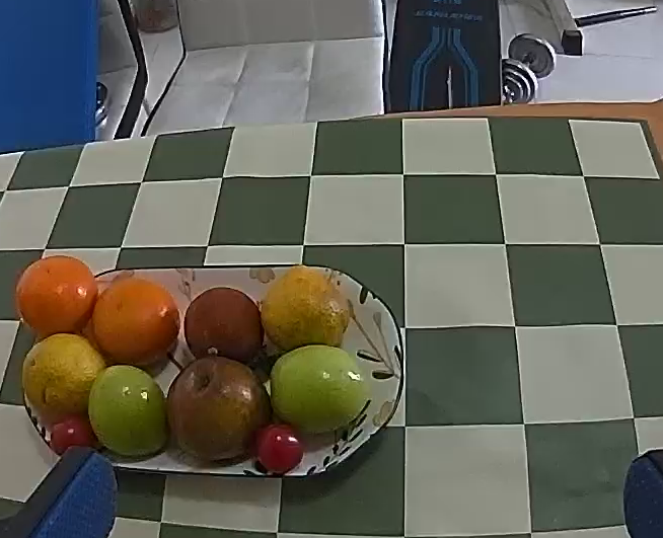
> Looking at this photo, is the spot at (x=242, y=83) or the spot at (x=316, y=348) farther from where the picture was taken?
The spot at (x=242, y=83).
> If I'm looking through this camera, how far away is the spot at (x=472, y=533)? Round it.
35 centimeters.
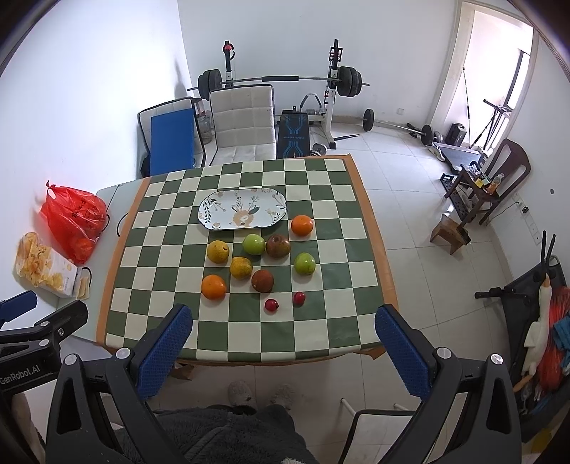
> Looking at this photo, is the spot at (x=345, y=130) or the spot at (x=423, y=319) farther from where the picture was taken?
The spot at (x=345, y=130).
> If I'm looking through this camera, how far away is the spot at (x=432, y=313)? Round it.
116 centimeters.
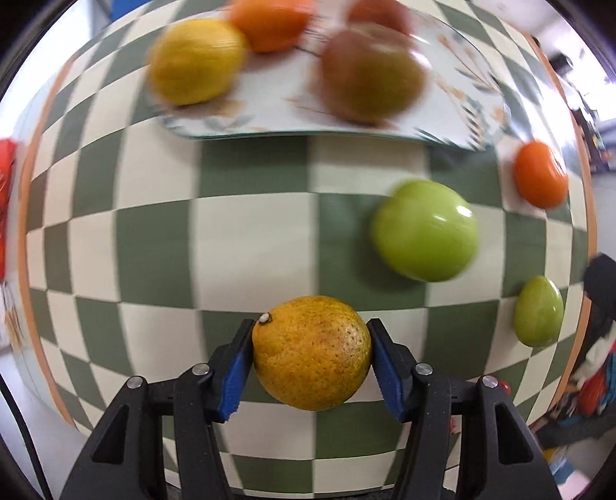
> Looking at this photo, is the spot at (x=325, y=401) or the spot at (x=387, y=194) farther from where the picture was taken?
The spot at (x=387, y=194).
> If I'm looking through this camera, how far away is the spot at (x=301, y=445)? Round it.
16 centimeters.
